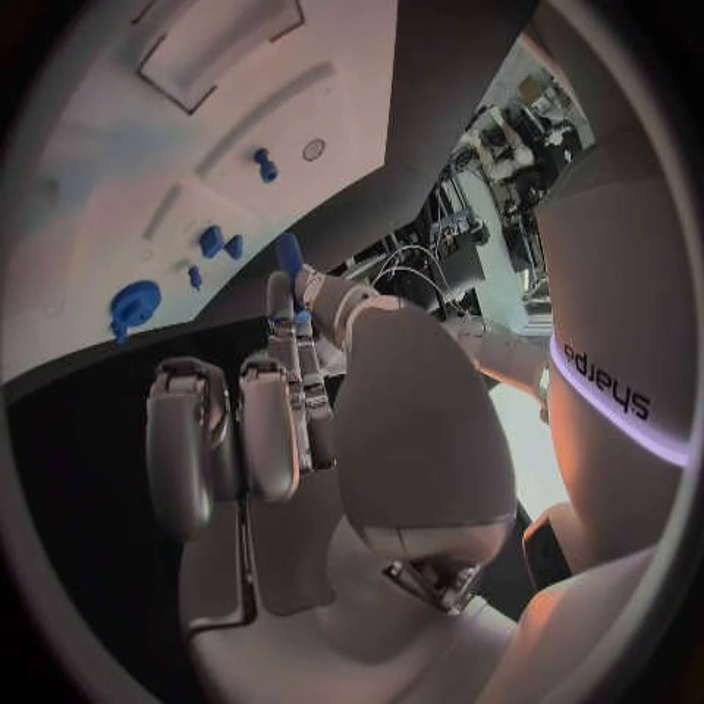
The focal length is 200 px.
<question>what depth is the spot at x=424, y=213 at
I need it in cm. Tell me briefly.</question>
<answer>About 60 cm.</answer>
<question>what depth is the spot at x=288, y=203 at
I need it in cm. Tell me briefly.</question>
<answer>About 20 cm.</answer>
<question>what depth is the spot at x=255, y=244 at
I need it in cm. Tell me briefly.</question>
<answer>About 24 cm.</answer>
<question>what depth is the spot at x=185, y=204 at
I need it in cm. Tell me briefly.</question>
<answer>About 11 cm.</answer>
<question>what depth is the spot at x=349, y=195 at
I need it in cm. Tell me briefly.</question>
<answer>About 27 cm.</answer>
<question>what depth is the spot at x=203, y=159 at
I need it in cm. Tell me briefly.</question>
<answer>About 9 cm.</answer>
